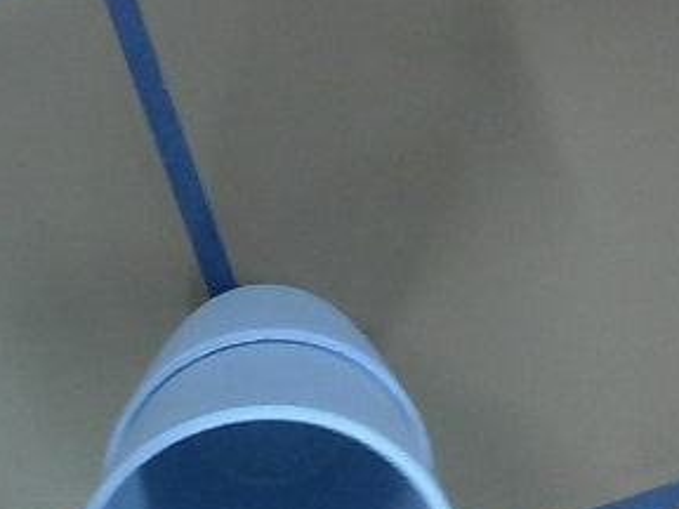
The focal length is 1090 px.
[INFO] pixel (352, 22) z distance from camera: 35.1 centimetres.
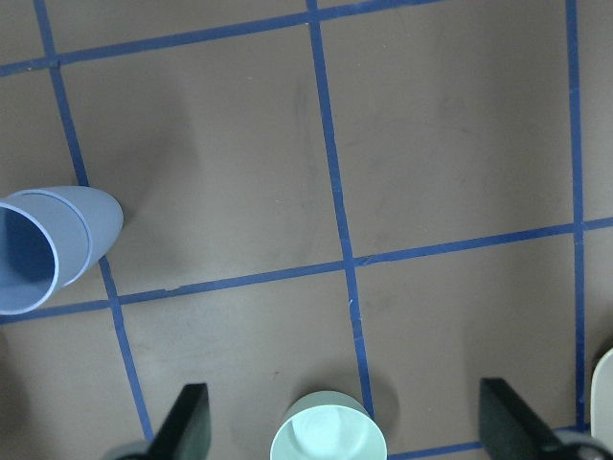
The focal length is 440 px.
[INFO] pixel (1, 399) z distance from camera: 47.9 centimetres.
